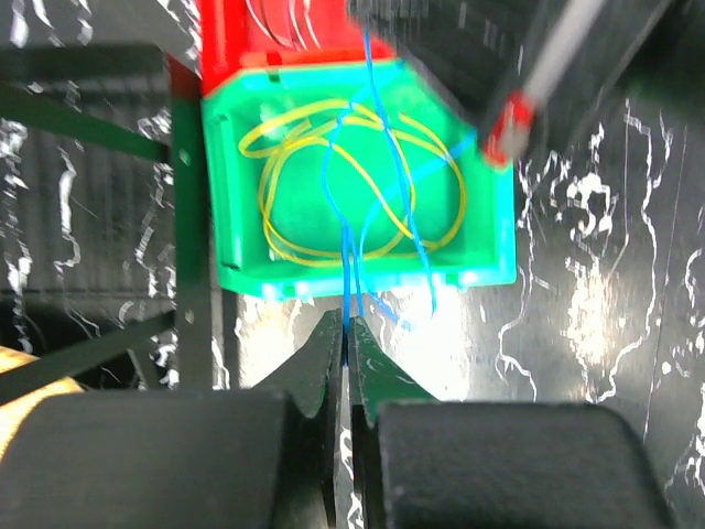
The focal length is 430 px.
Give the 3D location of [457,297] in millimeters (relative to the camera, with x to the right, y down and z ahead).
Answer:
(75, 21, 313)

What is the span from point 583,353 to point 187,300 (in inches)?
11.00

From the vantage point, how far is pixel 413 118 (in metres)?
0.30

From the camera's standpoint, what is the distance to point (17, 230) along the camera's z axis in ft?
1.03

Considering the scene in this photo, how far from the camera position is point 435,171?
302mm

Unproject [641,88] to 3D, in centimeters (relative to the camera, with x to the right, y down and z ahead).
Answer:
(6.8, -4.2, 10.0)

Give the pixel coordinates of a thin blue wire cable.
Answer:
(346, 290)

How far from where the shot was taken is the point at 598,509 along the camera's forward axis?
0.03 meters

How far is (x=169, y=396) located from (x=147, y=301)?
31.1cm

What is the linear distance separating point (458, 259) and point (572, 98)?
177 mm

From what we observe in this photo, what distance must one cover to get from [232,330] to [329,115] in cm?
16.9

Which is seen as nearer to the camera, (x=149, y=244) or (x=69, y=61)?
(x=69, y=61)

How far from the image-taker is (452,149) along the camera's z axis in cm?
29.9

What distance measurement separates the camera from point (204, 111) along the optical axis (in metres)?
0.27

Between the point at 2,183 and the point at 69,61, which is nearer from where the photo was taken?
the point at 69,61

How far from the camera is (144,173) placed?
30.9 centimetres

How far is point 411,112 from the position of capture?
0.963 ft
